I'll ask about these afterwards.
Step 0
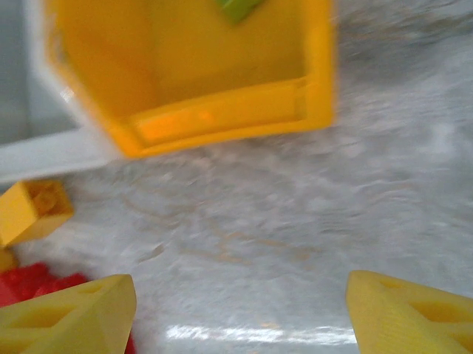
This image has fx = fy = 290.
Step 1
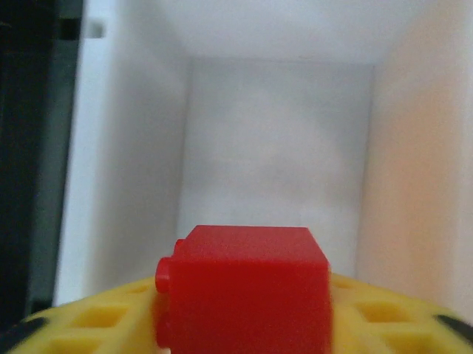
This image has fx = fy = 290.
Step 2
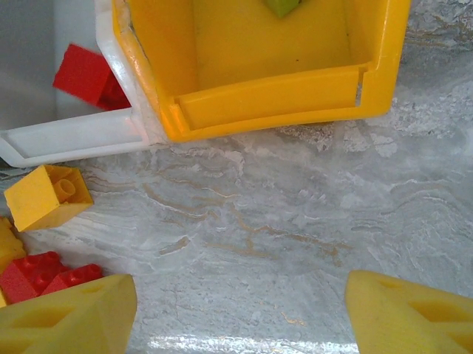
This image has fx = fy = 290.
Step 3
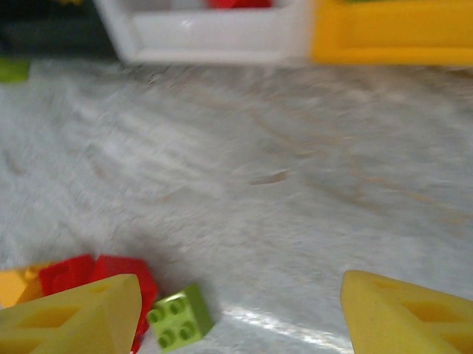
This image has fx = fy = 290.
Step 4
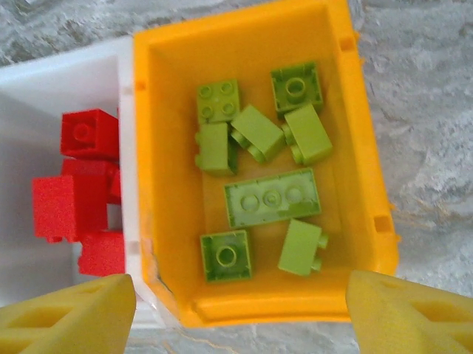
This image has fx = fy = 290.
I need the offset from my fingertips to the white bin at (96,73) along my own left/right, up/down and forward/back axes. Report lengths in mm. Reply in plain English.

Reaching the white bin at (96,73) means the fingers travel 92 mm to the left, 54 mm up and 129 mm forward.

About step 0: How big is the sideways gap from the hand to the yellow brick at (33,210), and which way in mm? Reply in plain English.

Taken left-right from the claw, the yellow brick at (33,210) is located 139 mm to the left.

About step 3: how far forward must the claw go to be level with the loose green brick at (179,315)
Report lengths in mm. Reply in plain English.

The forward distance from the fingertips along the gripper's pointing direction to the loose green brick at (179,315) is 57 mm.

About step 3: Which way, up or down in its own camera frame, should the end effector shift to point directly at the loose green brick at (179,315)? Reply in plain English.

In the camera picture, the jaws need to travel toward the loose green brick at (179,315) by going down.

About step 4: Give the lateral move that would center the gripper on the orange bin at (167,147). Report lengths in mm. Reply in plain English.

I need to move sideways to line up with the orange bin at (167,147), and the move is 42 mm to the left.

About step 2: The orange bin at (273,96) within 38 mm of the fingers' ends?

Nope

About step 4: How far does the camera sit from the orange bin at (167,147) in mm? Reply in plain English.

The distance from the camera to the orange bin at (167,147) is 172 mm.

